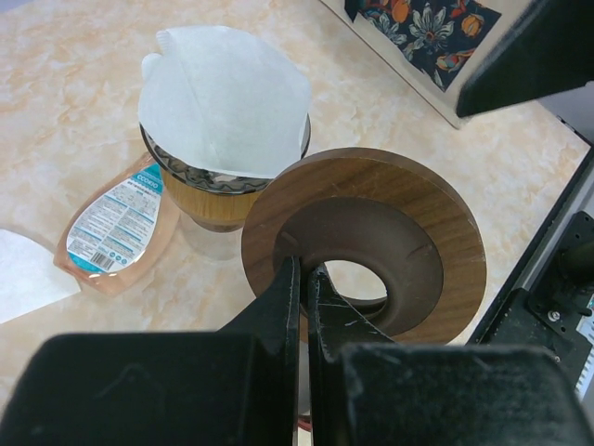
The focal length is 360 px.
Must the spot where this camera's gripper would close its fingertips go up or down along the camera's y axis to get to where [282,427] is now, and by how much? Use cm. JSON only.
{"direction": "down", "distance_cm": 1.9}

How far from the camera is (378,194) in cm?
12.4

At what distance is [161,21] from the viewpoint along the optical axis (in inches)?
19.94

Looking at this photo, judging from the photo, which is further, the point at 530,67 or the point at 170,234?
the point at 170,234

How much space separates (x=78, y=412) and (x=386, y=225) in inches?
4.30

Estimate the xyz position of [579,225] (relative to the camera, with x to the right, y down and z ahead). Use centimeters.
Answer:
(40.9, 0.3, 52.7)

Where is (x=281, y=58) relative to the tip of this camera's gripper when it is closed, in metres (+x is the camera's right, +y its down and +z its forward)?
(-0.014, -0.124, 0.081)

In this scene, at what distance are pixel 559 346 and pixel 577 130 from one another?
1.362 ft

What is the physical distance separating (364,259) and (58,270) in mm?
354

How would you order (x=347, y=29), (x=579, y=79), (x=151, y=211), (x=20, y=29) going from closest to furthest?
(x=579, y=79)
(x=151, y=211)
(x=20, y=29)
(x=347, y=29)

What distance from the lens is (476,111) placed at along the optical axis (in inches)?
5.63

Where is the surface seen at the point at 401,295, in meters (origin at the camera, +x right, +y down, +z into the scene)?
(0.037, 0.027, 0.135)

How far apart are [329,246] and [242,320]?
55mm

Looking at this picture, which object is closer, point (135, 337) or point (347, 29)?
point (135, 337)

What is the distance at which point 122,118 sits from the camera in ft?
1.448

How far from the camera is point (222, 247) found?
41.1cm

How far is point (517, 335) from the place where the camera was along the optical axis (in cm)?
44.8

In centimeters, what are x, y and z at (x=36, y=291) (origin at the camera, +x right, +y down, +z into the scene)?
(-26.0, 6.6, 35.2)

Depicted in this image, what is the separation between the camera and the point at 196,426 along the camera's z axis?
0.096 feet

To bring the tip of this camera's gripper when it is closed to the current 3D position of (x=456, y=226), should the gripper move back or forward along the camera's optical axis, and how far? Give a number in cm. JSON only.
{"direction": "back", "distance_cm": 2.5}

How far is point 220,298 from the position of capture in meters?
0.392

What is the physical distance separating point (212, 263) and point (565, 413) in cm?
39.4

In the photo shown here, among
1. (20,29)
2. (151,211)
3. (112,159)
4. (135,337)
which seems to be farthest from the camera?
(20,29)

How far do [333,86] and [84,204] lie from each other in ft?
1.195

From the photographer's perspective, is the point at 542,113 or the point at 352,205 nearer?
the point at 352,205

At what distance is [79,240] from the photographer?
333mm

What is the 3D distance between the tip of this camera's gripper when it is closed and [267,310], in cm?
5.8
